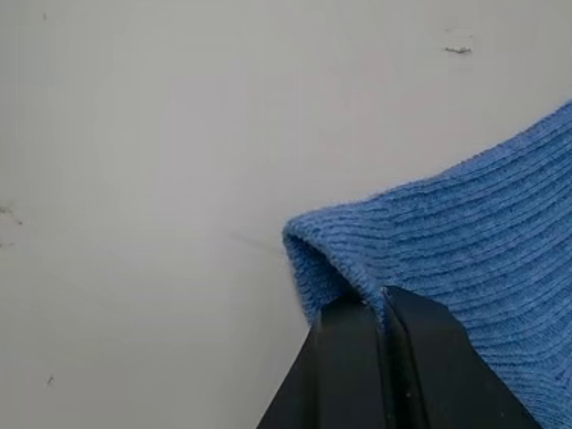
Q1. Need depth of point (449,301) from the camera.
A1. About 3.8 inches.

Q2. Depth estimate for point (501,408), please.
A2. It's 2.6 inches away.

Q3. Need the farther of point (469,393) and point (290,165) from the camera.
A3. Point (290,165) is further.

Q4. How much more distant than point (452,425) is point (157,287)?
A4. Depth difference is 1.7 inches.

